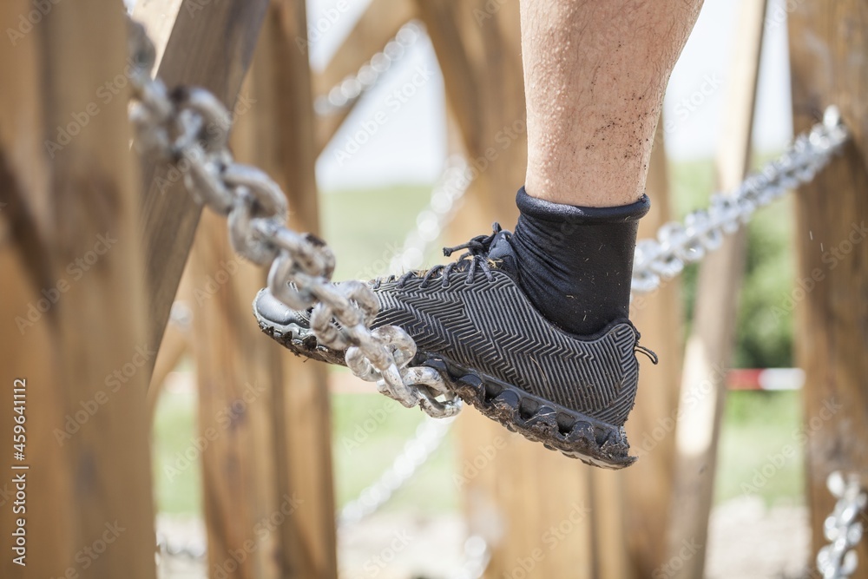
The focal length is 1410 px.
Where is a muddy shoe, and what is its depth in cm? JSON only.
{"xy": [501, 352], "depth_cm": 101.0}
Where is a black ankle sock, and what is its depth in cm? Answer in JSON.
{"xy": [577, 259], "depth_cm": 101.5}
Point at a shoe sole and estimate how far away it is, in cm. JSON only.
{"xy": [498, 404], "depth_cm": 99.5}
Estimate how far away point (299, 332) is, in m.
0.989
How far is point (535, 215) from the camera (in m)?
1.014
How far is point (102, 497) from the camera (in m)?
0.743
